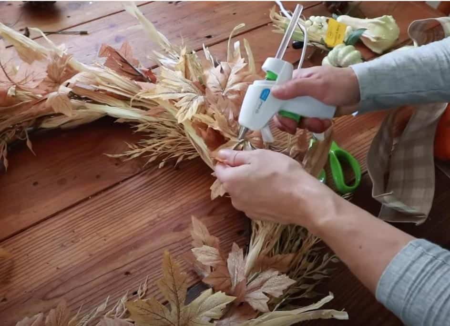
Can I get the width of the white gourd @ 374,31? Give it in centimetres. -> The white gourd @ 374,31: about 6.1 centimetres.
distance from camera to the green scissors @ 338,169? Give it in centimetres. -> Around 94.8 centimetres.
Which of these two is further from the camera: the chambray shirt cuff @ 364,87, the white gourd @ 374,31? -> Probably the white gourd.
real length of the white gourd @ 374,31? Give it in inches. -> 4.3 inches end to end.
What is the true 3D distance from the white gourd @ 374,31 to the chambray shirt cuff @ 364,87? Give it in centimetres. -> Around 30.4 centimetres.
